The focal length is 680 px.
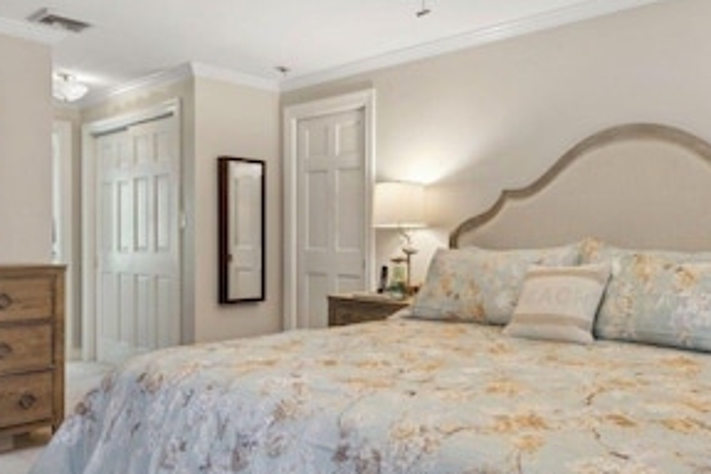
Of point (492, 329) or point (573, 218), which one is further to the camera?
point (573, 218)

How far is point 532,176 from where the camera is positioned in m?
3.81

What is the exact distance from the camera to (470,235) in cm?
402

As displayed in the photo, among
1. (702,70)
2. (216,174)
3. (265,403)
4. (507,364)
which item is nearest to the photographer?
(265,403)

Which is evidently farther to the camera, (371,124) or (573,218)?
(371,124)

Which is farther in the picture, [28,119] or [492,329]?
[28,119]

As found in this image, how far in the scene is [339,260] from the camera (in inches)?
196

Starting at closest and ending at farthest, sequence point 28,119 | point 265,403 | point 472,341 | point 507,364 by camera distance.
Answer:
point 265,403
point 507,364
point 472,341
point 28,119

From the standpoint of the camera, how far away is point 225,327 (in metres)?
5.16

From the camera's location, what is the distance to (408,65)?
4.49 meters

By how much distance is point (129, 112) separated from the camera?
5.68 metres

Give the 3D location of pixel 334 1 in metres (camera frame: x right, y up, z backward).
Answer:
(-0.10, 1.27, -3.62)

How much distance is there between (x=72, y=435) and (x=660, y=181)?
2.75 m

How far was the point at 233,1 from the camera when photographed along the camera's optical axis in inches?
144

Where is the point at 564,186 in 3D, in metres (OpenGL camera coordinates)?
(1.14, 0.27, -3.57)

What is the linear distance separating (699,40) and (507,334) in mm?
1725

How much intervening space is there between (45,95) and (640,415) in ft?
13.1

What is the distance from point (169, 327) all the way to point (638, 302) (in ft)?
12.5

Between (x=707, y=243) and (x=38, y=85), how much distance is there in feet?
12.8

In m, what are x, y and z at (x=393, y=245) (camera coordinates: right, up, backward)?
(0.28, -0.06, -4.63)

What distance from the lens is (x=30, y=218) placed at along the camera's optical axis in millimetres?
4259

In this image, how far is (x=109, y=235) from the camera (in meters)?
6.17

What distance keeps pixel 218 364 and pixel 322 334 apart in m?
0.70
